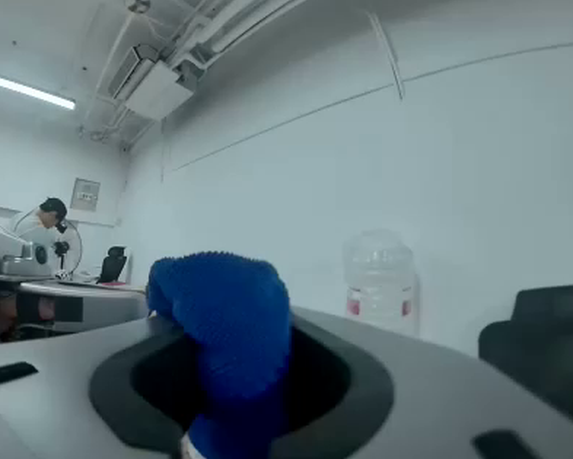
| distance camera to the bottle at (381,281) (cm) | 73.5 |
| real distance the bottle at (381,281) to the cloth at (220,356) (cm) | 75.5 |
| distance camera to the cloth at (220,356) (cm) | 7.4 |
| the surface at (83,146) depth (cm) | 244.1 |
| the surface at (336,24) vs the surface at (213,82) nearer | surface at (336,24) |
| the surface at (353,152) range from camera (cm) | 107.7 |
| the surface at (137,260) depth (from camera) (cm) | 244.7 |
